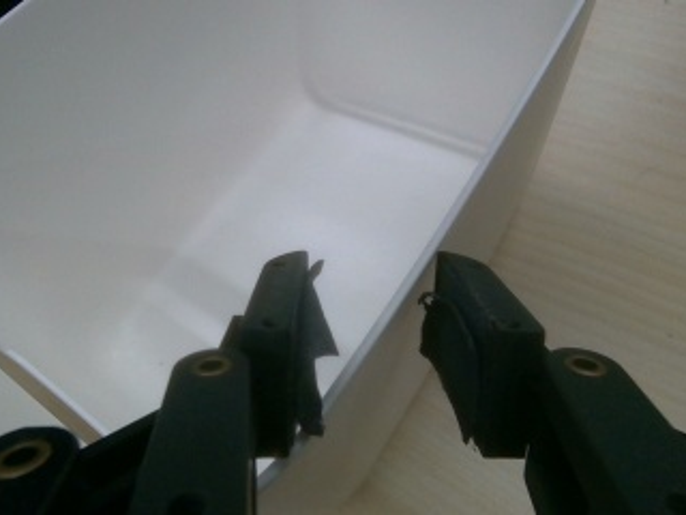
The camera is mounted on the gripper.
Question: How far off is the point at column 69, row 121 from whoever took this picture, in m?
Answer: 0.206

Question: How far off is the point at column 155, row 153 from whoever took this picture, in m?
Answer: 0.247

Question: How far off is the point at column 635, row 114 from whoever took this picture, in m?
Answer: 0.295

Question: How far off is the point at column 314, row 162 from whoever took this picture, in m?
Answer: 0.300

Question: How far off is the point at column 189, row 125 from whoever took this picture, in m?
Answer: 0.259

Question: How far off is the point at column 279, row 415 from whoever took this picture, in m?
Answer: 0.075

